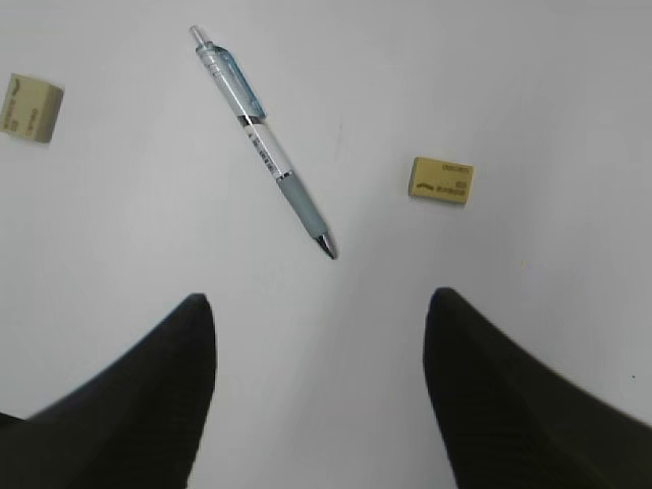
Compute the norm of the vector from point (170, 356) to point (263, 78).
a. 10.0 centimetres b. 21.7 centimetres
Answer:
b. 21.7 centimetres
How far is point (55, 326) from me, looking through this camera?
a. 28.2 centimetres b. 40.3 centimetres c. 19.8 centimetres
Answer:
a. 28.2 centimetres
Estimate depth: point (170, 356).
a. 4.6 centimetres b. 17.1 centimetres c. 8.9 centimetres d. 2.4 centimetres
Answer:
c. 8.9 centimetres
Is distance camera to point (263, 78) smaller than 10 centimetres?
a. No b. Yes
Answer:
a. No
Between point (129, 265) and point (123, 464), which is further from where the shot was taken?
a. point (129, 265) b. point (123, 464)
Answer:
a. point (129, 265)
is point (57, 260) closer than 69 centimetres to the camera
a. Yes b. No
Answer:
a. Yes
